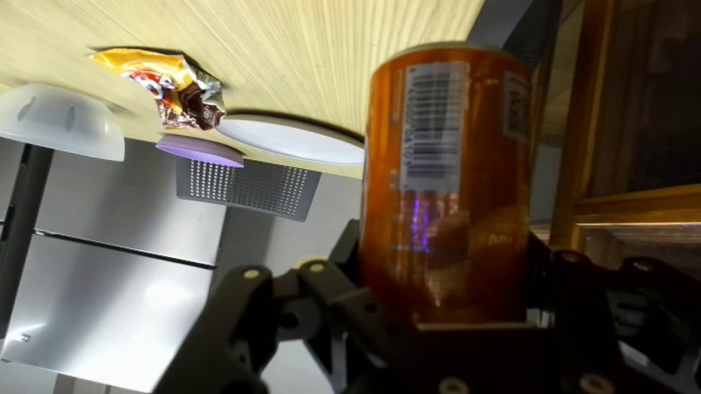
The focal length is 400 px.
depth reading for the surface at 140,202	1.8 m
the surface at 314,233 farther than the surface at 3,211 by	0.7 m
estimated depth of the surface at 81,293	1.8 m
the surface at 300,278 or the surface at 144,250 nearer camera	The surface at 300,278
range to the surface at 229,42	0.3 m
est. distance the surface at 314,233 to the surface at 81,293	1.2 m
